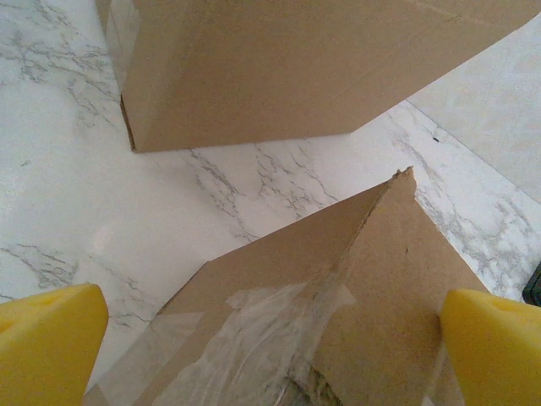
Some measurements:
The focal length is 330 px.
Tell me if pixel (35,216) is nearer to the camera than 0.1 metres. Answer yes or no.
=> no
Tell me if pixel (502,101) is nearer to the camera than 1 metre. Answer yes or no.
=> yes
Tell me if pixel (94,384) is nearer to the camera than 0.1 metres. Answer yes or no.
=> no
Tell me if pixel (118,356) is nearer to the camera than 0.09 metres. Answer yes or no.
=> no
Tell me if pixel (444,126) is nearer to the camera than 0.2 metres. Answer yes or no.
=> no
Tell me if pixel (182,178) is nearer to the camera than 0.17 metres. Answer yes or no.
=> no
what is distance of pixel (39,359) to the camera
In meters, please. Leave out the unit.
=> 0.070
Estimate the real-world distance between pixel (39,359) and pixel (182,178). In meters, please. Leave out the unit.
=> 0.181
